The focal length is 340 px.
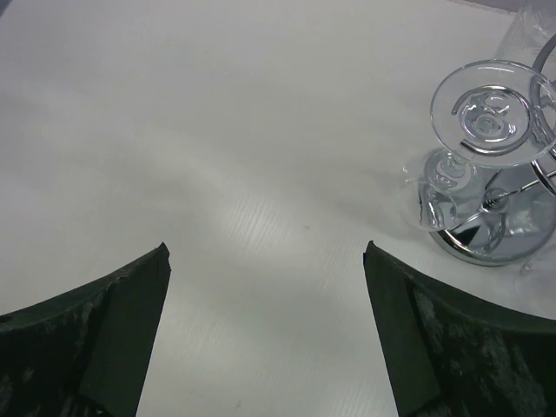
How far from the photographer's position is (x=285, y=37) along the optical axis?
517mm

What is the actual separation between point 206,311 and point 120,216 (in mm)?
192

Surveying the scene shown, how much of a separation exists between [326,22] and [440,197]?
312 millimetres

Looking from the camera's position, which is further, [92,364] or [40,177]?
[40,177]

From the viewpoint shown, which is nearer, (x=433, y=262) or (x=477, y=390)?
(x=477, y=390)

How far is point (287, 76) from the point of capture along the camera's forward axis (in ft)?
1.65

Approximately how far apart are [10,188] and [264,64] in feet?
1.48

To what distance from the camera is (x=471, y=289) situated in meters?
0.40

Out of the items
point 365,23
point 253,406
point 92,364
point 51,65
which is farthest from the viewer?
point 51,65

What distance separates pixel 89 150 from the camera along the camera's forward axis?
53.3 cm

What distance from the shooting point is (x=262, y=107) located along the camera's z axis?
497 mm

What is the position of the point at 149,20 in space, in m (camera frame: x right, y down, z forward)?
(-0.222, -0.322, 0.572)

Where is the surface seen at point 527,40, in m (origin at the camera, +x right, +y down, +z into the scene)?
(0.199, -0.137, 0.271)

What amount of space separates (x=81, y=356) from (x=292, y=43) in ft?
1.71

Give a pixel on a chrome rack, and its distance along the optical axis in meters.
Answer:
(486,246), 0.387 meters

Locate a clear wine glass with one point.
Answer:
[488, 115]

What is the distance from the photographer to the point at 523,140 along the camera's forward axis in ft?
0.65

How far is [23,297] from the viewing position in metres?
0.50

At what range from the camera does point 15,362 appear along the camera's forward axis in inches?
2.47
